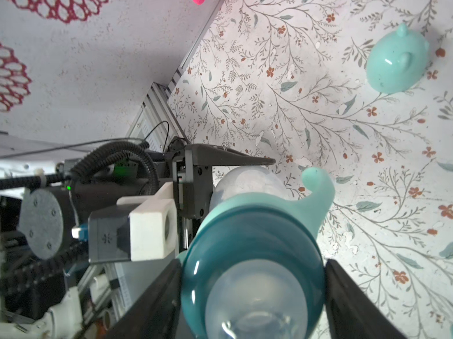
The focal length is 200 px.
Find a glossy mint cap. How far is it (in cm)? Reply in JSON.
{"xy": [398, 58], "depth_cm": 23.0}
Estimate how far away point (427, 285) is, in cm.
23.8
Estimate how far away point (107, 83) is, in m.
0.542
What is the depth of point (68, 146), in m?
0.589
